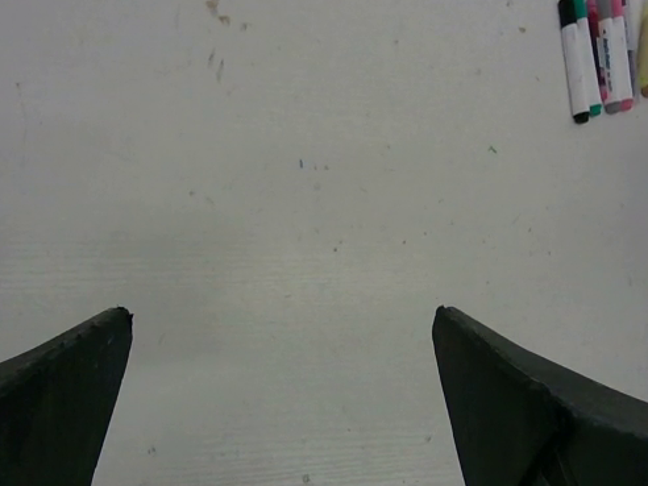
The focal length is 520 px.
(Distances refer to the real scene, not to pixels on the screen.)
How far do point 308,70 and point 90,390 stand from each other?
303mm

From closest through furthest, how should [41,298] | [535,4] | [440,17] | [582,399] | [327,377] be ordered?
1. [582,399]
2. [41,298]
3. [327,377]
4. [440,17]
5. [535,4]

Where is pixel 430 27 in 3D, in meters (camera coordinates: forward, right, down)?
(0.413, 0.086, -0.176)

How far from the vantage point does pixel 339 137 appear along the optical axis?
367mm

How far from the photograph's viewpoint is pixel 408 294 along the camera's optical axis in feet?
1.176

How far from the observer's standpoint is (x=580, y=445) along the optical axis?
0.073 metres

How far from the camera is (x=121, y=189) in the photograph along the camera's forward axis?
0.314m

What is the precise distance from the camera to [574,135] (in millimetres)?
436

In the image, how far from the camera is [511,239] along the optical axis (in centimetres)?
39.4

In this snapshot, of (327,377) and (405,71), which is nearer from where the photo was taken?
(327,377)

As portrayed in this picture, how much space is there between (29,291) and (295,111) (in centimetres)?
20.4

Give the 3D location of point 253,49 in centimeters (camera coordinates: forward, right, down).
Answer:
(36.1, -5.0, -13.8)

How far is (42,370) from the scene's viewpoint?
96 mm

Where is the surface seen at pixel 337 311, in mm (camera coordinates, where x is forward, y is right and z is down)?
(340, 9, 45)

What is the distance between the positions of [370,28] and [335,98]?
2.80 inches

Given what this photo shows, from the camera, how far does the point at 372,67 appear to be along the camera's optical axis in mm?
388

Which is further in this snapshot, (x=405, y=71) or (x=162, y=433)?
(x=405, y=71)

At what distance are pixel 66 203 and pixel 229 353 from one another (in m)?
0.133

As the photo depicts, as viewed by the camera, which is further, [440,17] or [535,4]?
[535,4]

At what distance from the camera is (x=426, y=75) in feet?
1.318

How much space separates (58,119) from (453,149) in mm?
277

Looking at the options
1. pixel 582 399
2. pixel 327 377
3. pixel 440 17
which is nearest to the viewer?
pixel 582 399

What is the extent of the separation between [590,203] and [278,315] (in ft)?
0.917
